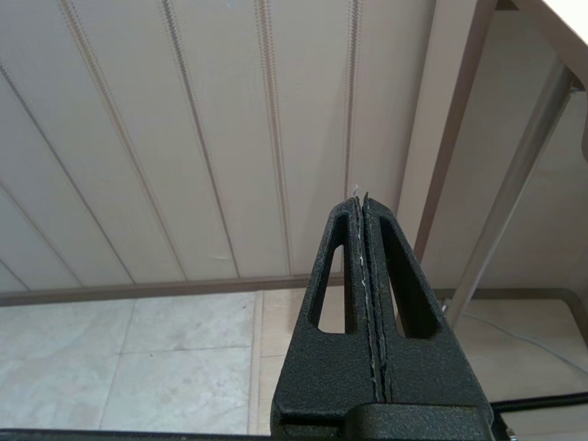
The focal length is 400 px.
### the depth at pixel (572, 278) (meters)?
~0.971 meters.

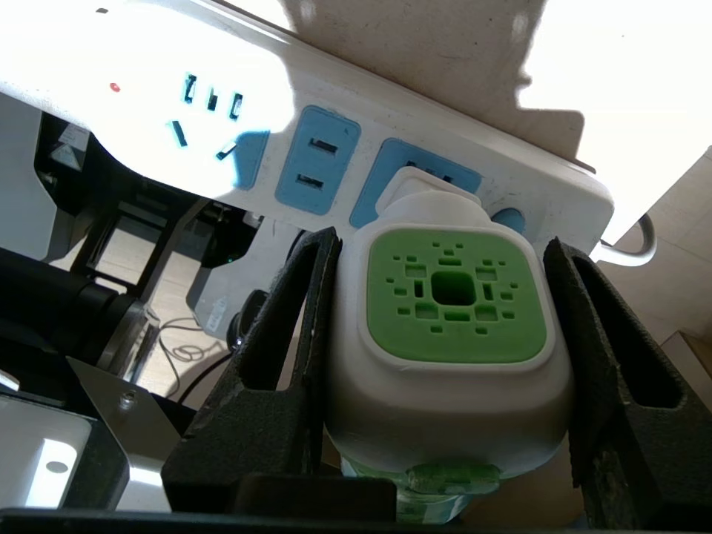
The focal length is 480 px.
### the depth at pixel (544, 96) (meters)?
~0.162 meters.

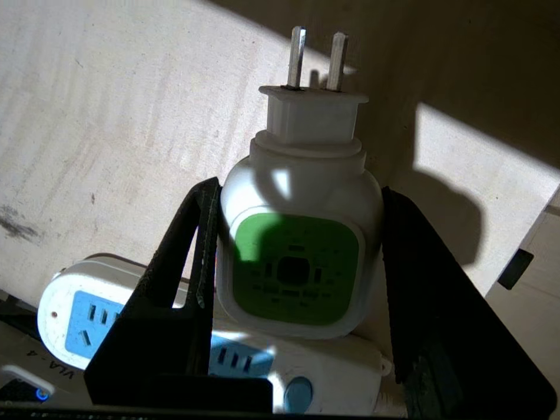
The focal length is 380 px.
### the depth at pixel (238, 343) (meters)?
~0.175 meters.

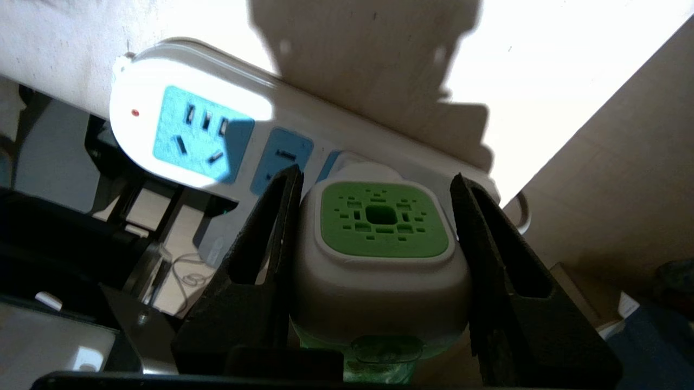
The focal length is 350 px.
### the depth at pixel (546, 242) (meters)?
~1.147 meters.

